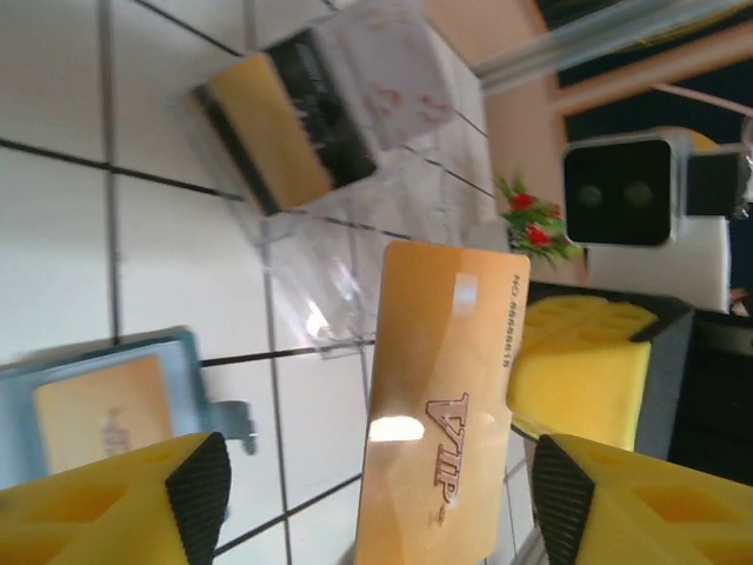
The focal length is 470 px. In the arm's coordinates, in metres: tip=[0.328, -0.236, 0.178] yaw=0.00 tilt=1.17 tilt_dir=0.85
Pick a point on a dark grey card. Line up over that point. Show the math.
Dark grey card: at (324, 94)
Spot straight below the gripper: (31, 441)
Error right in the picture ≈ 0.085 m
Error up in the picture ≈ 0.187 m
Picture right, in the arm's axes = (cos(yaw), sin(yaw)) = (cos(0.00), sin(0.00)) = (1.000, 0.000)
Picture up, in the arm's axes = (-sin(yaw), cos(yaw)) = (0.000, 1.000)
Move = error right × picture right + error up × picture up = 0.085 × (1.000, 0.000) + 0.187 × (0.000, 1.000) = (0.085, 0.187) m
New position = tip + move = (0.328, -0.236) + (0.085, 0.187) = (0.413, -0.049) m
Distance to move = √(0.085² + 0.187²) = 0.205 m
Lined up to begin with (within 0.02 m)? 0.205 ≥ 0.02, so no
